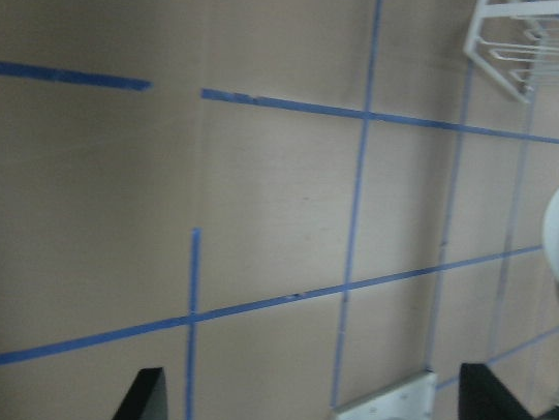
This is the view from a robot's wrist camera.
(1) At what distance from the camera does the point at column 181, row 180 appear, in centimeters?
Solution: 45.2 cm
(2) Is the point at column 74, row 217 in front of the point at column 376, row 220, as seen from the camera? Yes or no?
Solution: Yes
(3) Any idea how far the point at column 20, row 405 is from the point at column 309, row 143, in centimeters?
Solution: 35.8 cm
(4) I'd like to know which is nearer the camera: the point at column 309, row 143 or the point at column 20, row 405.
Solution: The point at column 20, row 405
(5) Is the point at column 126, row 316 less than 80 cm out from the lens? Yes or no?
Solution: Yes
(6) What's the camera's distance to the point at column 437, row 88, in centimeters?
Solution: 55.3 cm
